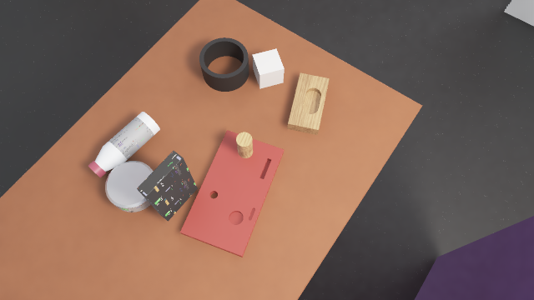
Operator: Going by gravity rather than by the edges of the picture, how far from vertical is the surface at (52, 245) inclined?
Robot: 90 degrees
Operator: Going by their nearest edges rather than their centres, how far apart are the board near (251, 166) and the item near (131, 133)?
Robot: 11.4 centimetres
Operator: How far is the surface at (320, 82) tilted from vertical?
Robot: 90 degrees
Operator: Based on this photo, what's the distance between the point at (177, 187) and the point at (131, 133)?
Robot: 15.0 centimetres
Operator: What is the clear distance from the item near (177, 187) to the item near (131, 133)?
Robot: 10.7 centimetres
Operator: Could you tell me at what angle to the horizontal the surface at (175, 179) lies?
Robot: 90 degrees
